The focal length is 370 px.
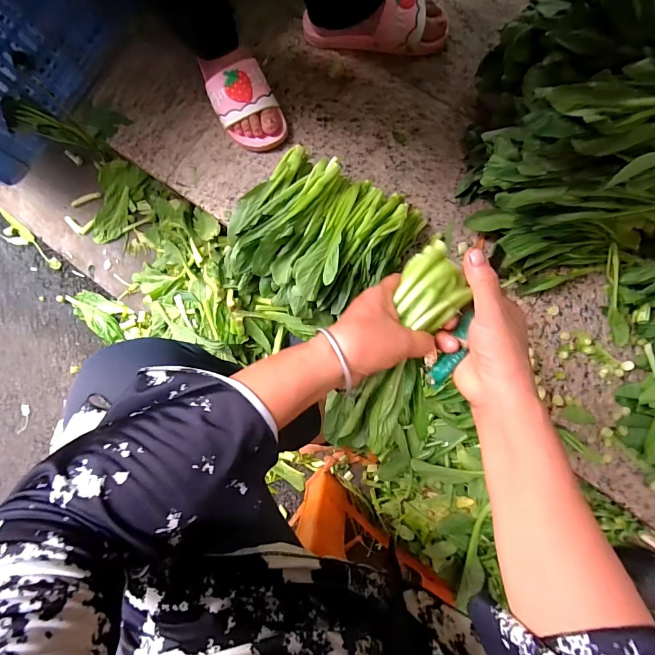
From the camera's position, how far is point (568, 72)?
399 mm

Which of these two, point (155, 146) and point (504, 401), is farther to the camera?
point (155, 146)

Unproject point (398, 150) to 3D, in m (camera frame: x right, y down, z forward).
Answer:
(0.114, -0.285, 0.598)

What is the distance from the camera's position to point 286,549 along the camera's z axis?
0.359 m

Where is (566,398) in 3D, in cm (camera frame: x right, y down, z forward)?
(34.0, 10.1, 52.6)

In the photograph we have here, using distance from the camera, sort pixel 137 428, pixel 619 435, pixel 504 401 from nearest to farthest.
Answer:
pixel 137 428, pixel 504 401, pixel 619 435

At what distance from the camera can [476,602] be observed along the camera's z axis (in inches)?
11.58

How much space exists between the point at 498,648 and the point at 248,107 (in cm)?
69.8

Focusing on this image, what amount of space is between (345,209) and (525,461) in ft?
1.229

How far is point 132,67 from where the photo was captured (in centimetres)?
64.6

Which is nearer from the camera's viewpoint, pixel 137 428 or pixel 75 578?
pixel 75 578

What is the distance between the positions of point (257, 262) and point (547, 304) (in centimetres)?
42.5

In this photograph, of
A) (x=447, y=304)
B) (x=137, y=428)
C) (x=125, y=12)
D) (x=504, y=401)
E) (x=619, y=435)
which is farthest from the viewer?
(x=125, y=12)

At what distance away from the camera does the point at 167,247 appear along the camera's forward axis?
2.245ft

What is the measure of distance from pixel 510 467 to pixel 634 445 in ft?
1.207

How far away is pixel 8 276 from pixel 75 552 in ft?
3.149

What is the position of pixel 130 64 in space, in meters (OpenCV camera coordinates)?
(-0.341, -0.457, 0.643)

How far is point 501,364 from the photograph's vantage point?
0.931ft

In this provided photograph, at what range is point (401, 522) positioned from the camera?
0.643m

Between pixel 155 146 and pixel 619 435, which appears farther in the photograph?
pixel 155 146

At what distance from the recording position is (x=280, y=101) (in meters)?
0.623

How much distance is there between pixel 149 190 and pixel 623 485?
0.951 metres

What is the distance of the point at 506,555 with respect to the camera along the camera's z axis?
11.09 inches
